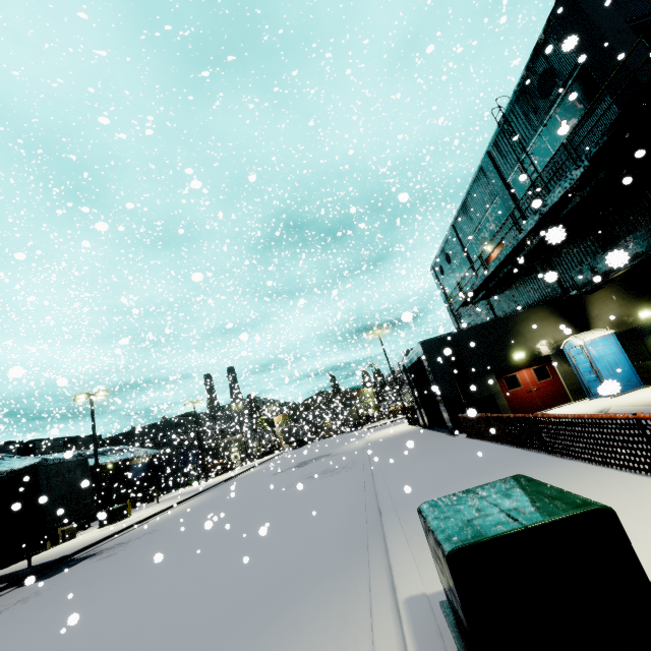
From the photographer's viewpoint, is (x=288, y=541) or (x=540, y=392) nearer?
(x=288, y=541)

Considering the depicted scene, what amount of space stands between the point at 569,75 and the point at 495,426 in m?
14.6

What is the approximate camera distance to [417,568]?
459 cm

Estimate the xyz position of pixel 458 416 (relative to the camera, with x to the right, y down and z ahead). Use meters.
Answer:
(5.95, 4.08, 14.58)

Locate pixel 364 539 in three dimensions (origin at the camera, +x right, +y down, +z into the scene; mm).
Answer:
(844, 4615, 7016)

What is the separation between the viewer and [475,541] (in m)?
2.50

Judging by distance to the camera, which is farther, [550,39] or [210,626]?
[550,39]

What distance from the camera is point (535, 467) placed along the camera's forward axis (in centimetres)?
747

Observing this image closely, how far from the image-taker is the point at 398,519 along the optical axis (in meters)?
6.74

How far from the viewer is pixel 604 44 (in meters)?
10.7

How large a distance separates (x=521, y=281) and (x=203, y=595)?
2231 centimetres

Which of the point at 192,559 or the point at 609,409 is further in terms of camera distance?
the point at 609,409

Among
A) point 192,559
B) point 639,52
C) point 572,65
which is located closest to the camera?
point 192,559

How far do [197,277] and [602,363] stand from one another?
17.2 metres

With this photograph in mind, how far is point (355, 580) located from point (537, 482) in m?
3.75

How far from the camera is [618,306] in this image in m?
14.5

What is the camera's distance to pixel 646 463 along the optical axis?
5305 mm

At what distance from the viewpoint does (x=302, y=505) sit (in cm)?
1225

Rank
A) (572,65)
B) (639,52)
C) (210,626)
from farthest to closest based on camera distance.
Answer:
(572,65) → (639,52) → (210,626)

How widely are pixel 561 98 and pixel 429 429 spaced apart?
62.0 feet

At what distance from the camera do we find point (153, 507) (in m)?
27.8

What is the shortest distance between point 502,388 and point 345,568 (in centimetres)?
1377

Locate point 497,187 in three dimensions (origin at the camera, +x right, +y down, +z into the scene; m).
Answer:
(10.54, -8.43, 19.91)
